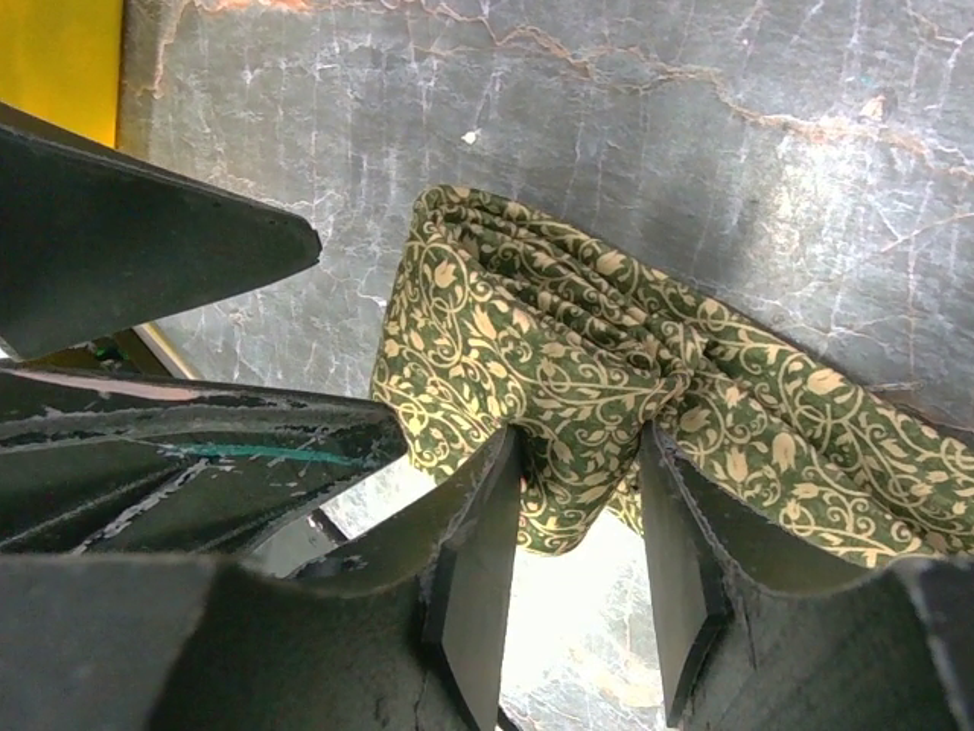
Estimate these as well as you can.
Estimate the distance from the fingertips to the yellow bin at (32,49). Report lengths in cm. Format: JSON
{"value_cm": 26.7}
